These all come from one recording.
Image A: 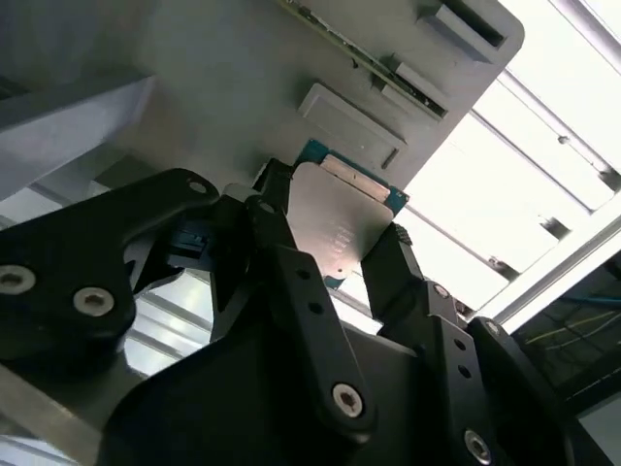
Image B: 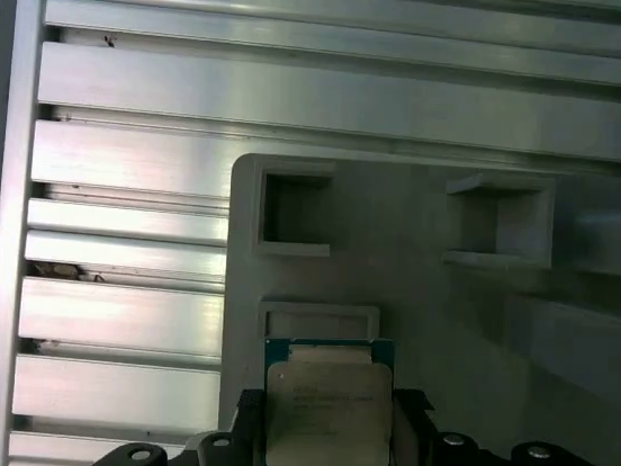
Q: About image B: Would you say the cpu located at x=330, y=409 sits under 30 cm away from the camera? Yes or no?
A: Yes
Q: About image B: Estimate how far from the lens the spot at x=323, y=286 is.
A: 22.0 cm
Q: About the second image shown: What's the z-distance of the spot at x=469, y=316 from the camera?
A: 22.4 cm
